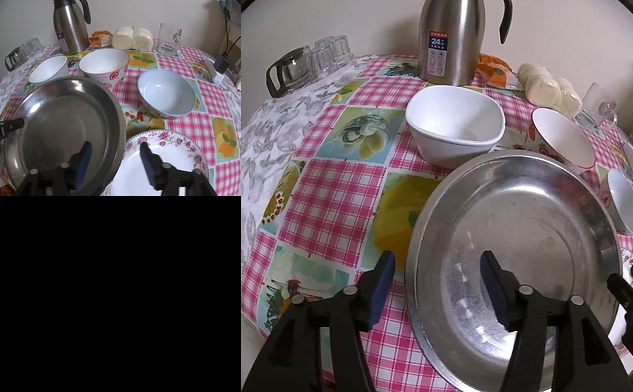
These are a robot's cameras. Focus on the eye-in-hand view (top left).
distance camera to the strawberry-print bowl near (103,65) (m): 0.296
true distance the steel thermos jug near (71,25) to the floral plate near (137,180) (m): 0.484
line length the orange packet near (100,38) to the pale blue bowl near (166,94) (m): 0.330
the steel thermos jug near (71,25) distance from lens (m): 0.317
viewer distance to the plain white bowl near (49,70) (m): 0.286
